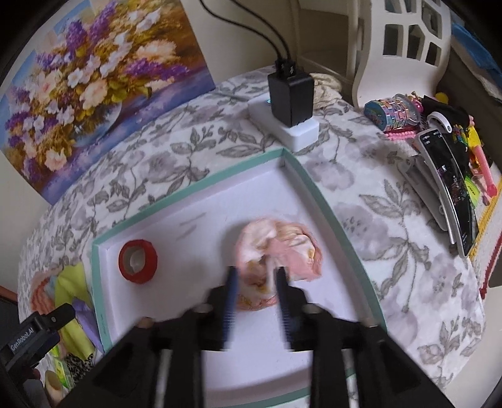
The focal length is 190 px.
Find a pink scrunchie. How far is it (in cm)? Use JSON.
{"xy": [279, 250], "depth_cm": 15.8}
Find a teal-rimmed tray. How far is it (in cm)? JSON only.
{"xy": [194, 188], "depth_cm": 21.1}
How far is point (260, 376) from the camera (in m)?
0.14
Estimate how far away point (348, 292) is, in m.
0.16
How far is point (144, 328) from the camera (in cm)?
6.1
